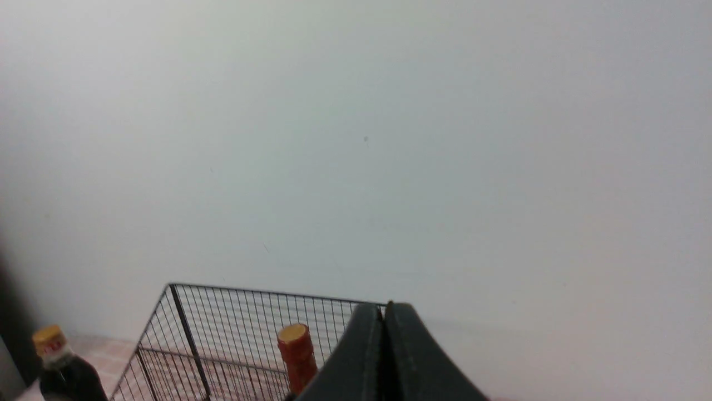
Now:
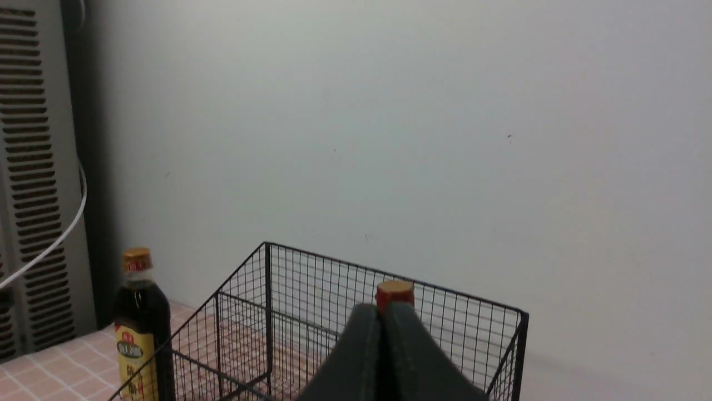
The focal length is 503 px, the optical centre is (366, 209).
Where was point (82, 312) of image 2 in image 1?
[4, 368]
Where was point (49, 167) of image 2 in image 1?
out of view
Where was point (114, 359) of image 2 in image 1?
out of view
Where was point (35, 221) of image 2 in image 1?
out of view
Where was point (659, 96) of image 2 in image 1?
[480, 91]
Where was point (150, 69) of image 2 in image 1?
out of view
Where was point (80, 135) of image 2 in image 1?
out of view
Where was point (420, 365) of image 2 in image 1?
on the gripper
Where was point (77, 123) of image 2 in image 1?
out of view
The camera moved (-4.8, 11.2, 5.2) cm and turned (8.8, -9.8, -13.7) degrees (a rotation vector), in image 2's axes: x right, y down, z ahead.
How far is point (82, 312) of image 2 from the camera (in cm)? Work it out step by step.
Same point in image 1: (4, 368)
Lens distortion: small
Corrected for the turn = (4, 368) rotated by (-8.8, 9.8, 13.7) degrees = (75, 358)
Disparity in y = 358 - 312 = 46 px
Pixels from centre = 358 - 209 = 149 px
Depth = (focal length * move down - pixels from centre * move ahead) / disparity = (503 * 11.2 - 149 * 5.2) / 46 = (5633.6 - 774.8) / 46 = 4858.8 / 46 = 105.6 cm
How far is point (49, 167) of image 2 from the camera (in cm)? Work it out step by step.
Same point in image 1: out of view, so can't triangulate
Estimated depth ~ 98.2 cm
